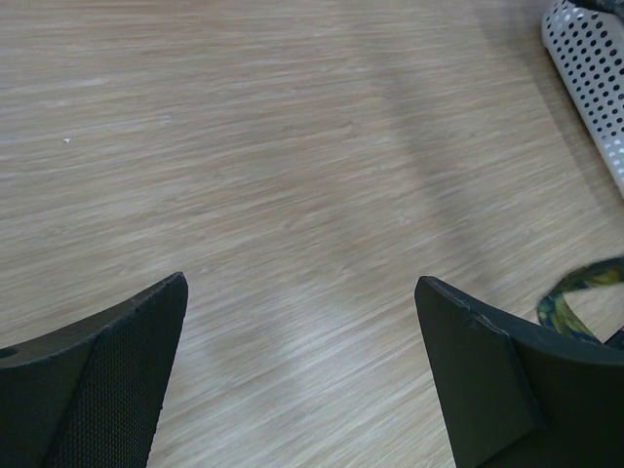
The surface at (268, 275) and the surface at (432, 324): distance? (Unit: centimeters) 15.2
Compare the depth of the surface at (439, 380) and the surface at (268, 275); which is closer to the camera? surface at (439, 380)
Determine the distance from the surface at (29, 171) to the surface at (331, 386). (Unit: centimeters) 23.4
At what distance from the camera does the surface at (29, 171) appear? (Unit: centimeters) 22.6
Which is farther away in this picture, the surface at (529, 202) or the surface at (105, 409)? surface at (529, 202)
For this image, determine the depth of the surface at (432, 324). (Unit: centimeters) 13.2
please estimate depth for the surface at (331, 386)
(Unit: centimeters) 26.2
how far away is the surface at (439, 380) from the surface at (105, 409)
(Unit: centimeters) 9.9
